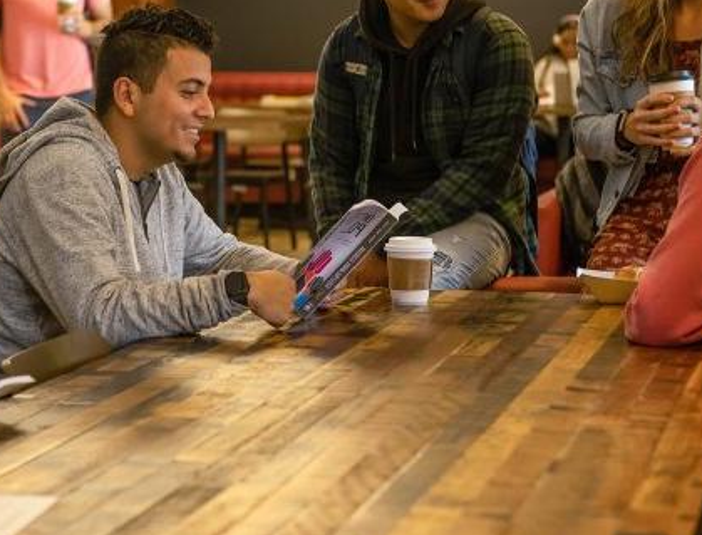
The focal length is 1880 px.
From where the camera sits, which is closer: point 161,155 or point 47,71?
point 161,155

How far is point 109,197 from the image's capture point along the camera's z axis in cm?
350

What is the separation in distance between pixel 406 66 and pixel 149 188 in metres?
1.46

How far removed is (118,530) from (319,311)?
1.71m

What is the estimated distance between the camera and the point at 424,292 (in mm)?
3804

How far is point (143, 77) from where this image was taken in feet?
12.1

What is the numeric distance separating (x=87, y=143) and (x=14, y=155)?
0.47 ft

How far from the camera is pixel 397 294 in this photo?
3.78 m

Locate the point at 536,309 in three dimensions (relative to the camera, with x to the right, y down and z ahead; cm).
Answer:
(37, 8, 378)

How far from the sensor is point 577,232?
5.55 m

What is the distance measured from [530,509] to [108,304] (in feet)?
4.40

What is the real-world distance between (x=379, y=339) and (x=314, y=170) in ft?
6.22

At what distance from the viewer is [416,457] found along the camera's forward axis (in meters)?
2.37

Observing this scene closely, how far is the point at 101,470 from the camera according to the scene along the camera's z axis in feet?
7.42

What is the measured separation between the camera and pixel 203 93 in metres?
3.76

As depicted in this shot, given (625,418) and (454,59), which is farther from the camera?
(454,59)

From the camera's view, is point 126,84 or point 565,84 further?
point 565,84

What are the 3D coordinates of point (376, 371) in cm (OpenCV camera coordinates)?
(4, 16, 300)

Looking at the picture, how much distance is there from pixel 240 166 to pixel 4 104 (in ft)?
15.1

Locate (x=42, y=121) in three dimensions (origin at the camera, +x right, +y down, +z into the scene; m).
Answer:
(-0.60, -0.28, 3.62)

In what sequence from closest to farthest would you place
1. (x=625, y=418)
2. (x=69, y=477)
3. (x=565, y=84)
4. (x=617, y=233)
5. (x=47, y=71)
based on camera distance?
(x=69, y=477), (x=625, y=418), (x=617, y=233), (x=47, y=71), (x=565, y=84)

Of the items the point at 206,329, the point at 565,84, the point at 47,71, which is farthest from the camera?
the point at 565,84

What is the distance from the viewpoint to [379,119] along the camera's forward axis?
509cm
